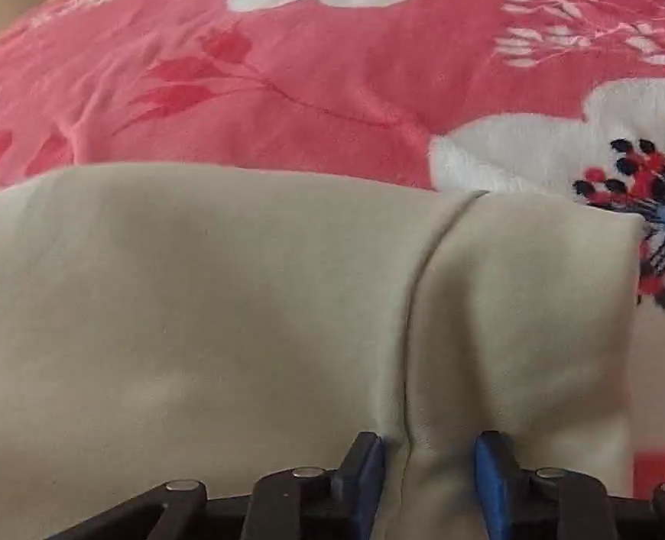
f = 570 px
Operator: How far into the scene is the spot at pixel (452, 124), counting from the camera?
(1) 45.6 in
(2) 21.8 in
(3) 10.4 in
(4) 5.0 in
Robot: (3) 10.4 in
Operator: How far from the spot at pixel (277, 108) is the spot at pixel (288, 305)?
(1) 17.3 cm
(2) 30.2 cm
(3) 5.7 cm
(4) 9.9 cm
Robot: (1) 17.3 cm
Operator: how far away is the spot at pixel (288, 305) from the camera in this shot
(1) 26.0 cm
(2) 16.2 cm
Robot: (2) 16.2 cm
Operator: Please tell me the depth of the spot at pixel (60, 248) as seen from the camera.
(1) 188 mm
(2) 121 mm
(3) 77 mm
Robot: (1) 188 mm
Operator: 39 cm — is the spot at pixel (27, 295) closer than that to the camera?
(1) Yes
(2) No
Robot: (1) Yes
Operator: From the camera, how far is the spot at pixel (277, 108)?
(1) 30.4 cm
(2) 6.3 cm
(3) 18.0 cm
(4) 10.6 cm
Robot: (1) 30.4 cm
